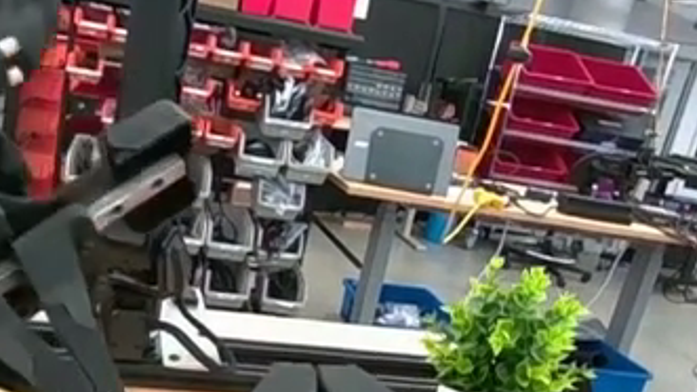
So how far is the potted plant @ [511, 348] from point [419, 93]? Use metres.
3.57 m
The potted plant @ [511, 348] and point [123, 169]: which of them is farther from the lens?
The potted plant @ [511, 348]
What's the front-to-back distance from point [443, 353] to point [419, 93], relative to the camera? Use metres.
3.47 m
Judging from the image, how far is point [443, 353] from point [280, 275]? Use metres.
1.84 m
